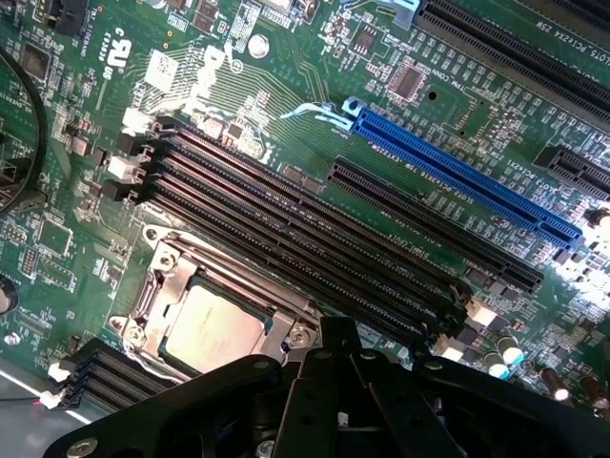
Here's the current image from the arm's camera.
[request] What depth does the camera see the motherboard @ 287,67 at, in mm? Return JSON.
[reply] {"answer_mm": 141}
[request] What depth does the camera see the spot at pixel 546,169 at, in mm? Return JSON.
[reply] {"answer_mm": 129}
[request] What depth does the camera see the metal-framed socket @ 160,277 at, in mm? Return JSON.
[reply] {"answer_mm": 176}
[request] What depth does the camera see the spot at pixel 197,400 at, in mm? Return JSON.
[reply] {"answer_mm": 84}
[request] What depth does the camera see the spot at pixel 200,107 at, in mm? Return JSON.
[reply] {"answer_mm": 151}
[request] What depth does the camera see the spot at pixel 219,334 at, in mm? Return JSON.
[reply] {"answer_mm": 173}
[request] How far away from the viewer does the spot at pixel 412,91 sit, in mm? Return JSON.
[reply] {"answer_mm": 136}
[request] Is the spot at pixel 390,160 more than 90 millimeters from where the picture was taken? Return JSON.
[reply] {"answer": true}
